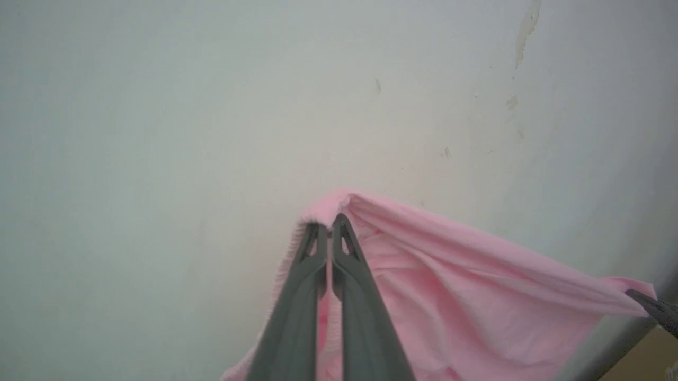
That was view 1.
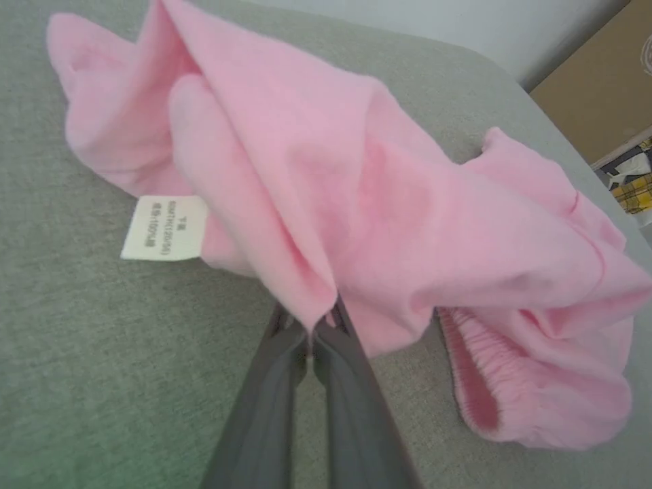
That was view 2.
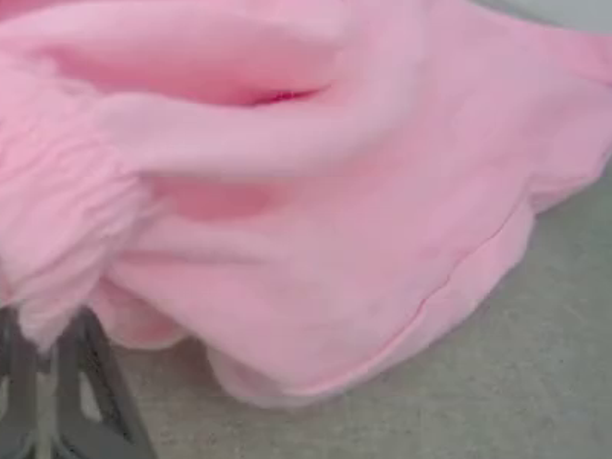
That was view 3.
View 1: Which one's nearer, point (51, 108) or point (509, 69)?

Point (51, 108).

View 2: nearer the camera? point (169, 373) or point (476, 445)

Point (169, 373).

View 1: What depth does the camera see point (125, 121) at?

About 222 mm.

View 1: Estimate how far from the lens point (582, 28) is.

About 296 mm.

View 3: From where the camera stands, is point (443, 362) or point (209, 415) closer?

Point (209, 415).

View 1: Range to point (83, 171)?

About 228 mm.

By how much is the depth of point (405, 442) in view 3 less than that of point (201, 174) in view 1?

50 mm.

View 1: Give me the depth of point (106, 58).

About 200 mm.

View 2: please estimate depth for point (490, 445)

About 144 mm.

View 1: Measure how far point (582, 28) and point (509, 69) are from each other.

About 115 mm.

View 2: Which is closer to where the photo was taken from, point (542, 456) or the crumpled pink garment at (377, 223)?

The crumpled pink garment at (377, 223).

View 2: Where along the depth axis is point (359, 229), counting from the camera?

About 102 mm.

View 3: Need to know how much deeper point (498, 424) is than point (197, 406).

About 64 mm.

